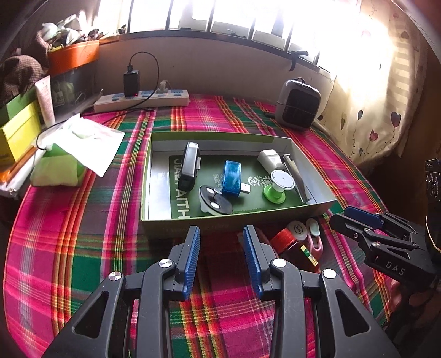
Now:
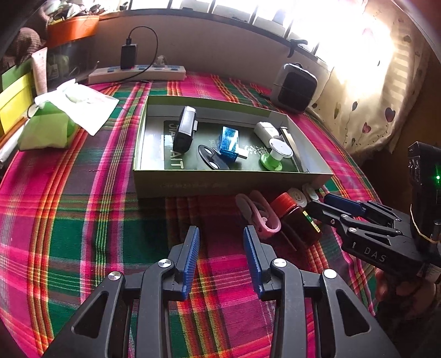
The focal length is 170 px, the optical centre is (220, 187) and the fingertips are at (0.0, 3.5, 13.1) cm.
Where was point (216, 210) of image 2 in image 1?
[219, 247]
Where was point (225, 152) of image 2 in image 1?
[228, 189]
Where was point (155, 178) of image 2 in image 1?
[162, 226]
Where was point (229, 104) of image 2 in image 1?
[232, 135]
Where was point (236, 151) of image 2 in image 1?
[238, 187]
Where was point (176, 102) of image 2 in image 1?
[179, 137]
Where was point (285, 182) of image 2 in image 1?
[286, 216]
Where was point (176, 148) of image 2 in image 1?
[181, 187]
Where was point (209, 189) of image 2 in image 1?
[212, 230]
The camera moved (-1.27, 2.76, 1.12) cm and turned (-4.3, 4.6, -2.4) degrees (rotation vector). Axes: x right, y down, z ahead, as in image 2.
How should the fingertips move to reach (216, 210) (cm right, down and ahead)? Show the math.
In image 1: (219, 247)
Lens distortion: too large to triangulate
Depth ≈ 15.8 cm
Right of the camera = (x - centre x) * depth / focal length = (216 - 220) * 15.8 / 170 = -0.4 cm
Down from the camera = (y - centre y) * depth / focal length = (210 - 187) * 15.8 / 170 = 2.1 cm
Offset = (right, down, depth) - fingertips = (-0.4, 2.1, 15.8) - (0.0, 3.5, 13.1) = (-0.4, -1.4, 2.7) cm
Would closing now pinch that exact spot? no
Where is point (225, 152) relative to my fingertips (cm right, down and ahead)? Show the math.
In image 1: (228, 189)
Lens distortion: small
With the camera's turn undone = (228, 189) rotated by (4.3, -4.6, 2.4) degrees = (215, 176)
Parallax in y = 176 - 152 = 24 px
Pixels from centre = 176 - 187 = -11 px
Depth = (focal length * move down - pixels from centre * move ahead) / parallax = (170 * 2.76 - (-11) * 1.12) / 24 = (469.2 - (-12.32)) / 24 = 481.52 / 24 = 20.1 cm
Right of the camera = (x - centre x) * depth / focal length = (225 - 220) * 20.1 / 170 = 0.6 cm
Down from the camera = (y - centre y) * depth / focal length = (152 - 187) * 20.1 / 170 = -4.1 cm
Offset = (right, down, depth) - fingertips = (0.6, -4.1, 20.1) - (0.0, 3.5, 13.1) = (0.6, -7.6, 7.0) cm
Would closing now pinch that exact spot? no
